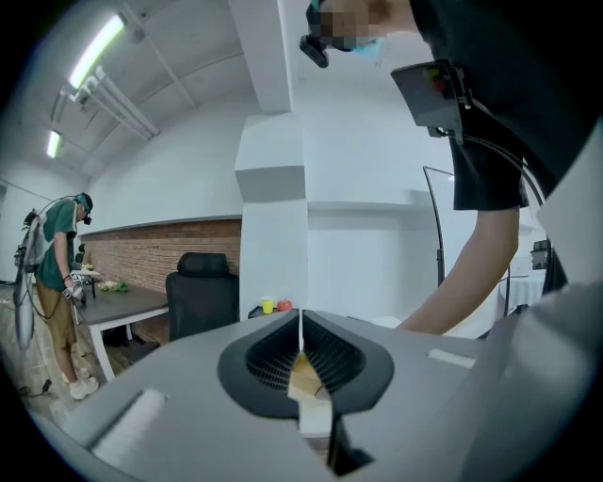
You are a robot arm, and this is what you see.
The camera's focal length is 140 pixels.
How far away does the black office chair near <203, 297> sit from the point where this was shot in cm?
The camera is separated from the black office chair near <203, 297> by 78.6cm.

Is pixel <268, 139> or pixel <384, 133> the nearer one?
Of pixel <268, 139> and pixel <384, 133>, the one in front from the camera's view is pixel <268, 139>.

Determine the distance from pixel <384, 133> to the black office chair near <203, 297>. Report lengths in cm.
As the crow flies, pixel <384, 133> to the black office chair near <203, 297> is 190.8cm.

